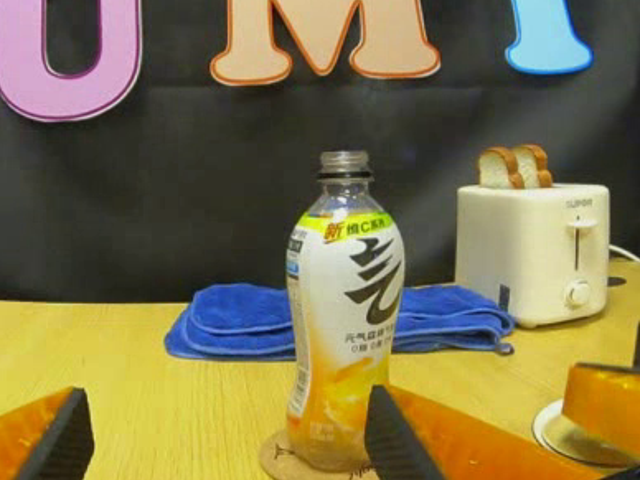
Please report how much more distance separates the camera from pixel (428, 253) than from the coaster at (314, 479).
(a) 28.5 cm
(b) 48.0 cm
(c) 80.8 cm
(b)
Is the camera more than 80 cm away from pixel (630, 305)?
(a) Yes
(b) No
(b)
Compute the depth of pixel (566, 139) in camera coordinates.
(a) 52.8 cm
(b) 76.0 cm
(b)
depth from camera for pixel (338, 289)
(a) 12.7 cm
(b) 24.3 cm
(b)
In this image, which is closer: pixel (477, 88) or pixel (381, 302)?
(a) pixel (477, 88)
(b) pixel (381, 302)
(b)
Give an estimate of the distance between the coaster at (314, 479) and pixel (477, 88).
(a) 66.4 cm
(b) 41.8 cm
(a)
